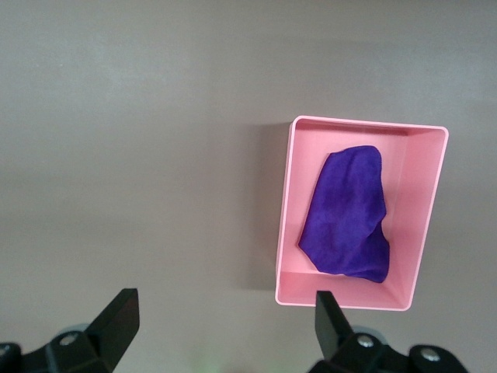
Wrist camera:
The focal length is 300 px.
**Question:** Which way, right or left, should the purple cloth at pixel x=342, y=238 be pushed, as seen from the camera, to bring it to the middle of the picture?
A. left
B. right
**Answer:** A. left

**Question:** With pixel columns counted from the left edge, is the purple cloth at pixel x=342, y=238's column minus the centre column positive or negative?
A. positive
B. negative
**Answer:** A. positive

